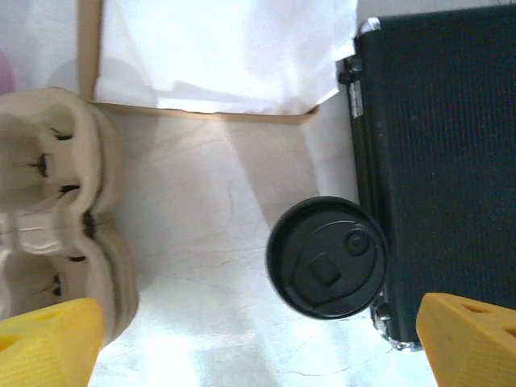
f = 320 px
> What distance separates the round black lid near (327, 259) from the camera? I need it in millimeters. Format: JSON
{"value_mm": 216}
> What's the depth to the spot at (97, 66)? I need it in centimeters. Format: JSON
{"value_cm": 29.3}
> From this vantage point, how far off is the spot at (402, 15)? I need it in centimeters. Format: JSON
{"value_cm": 27.2}
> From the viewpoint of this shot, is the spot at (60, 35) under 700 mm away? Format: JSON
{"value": true}
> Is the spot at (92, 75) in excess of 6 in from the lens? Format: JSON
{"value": true}
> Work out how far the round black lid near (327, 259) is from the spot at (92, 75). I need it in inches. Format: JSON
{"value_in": 10.3}
